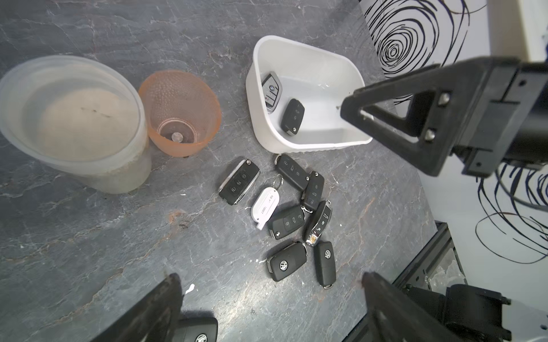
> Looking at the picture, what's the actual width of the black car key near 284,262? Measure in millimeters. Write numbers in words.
thirty-five millimetres
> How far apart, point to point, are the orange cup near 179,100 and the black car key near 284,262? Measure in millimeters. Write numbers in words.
two hundred forty-three millimetres
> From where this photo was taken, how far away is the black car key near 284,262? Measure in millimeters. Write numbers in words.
two hundred seventy-four millimetres
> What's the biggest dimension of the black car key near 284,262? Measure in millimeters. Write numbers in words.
sixty-five millimetres
